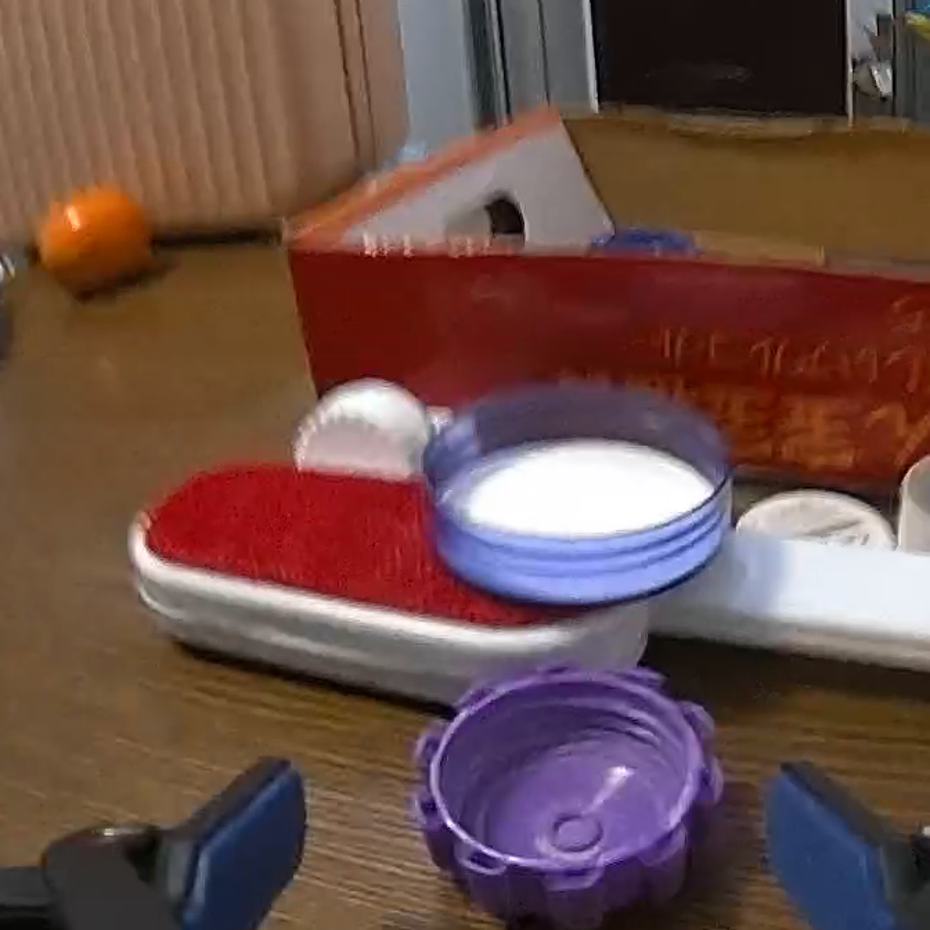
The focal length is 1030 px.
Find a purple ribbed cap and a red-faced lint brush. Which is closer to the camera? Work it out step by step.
Purple ribbed cap: at (568, 795), depth ~ 18.3 cm
Red-faced lint brush: at (342, 570), depth ~ 22.4 cm
Compare the depths: 18.3 < 22.4
Answer: purple ribbed cap
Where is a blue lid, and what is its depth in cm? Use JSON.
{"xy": [579, 494], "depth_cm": 22.1}
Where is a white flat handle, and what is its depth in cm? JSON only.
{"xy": [897, 612], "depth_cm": 20.7}
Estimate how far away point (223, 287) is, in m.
0.51
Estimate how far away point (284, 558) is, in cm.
23.0
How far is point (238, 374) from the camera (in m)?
0.41
